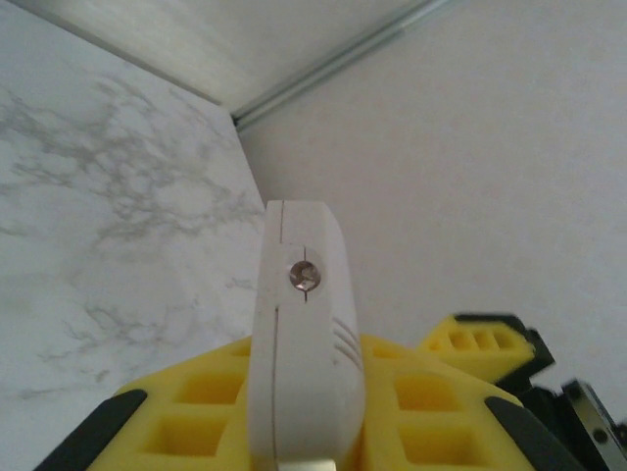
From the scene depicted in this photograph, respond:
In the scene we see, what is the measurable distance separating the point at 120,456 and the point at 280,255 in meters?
0.037

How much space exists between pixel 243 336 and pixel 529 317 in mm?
471

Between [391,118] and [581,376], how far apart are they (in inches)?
21.27

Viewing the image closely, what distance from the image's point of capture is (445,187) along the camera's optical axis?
2.250 feet

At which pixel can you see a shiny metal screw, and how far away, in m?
(304, 278), 0.065 m

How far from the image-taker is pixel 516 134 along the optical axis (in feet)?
2.113

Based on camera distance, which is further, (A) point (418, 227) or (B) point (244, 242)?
(A) point (418, 227)

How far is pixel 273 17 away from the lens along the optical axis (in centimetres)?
58.9

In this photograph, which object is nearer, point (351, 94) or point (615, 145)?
point (615, 145)

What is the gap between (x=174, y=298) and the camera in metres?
0.436

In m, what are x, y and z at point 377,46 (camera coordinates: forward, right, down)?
(0.722, 0.124, -0.354)

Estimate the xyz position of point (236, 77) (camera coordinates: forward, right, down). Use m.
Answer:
(0.700, -0.139, -0.287)

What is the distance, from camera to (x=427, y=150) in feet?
2.290

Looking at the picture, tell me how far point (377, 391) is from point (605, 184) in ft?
2.315

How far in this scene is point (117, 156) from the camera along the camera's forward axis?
44.5cm

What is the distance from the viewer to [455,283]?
678 mm

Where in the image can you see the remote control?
(304, 343)

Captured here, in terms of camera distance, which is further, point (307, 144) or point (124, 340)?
point (307, 144)

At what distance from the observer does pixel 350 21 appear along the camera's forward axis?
668mm
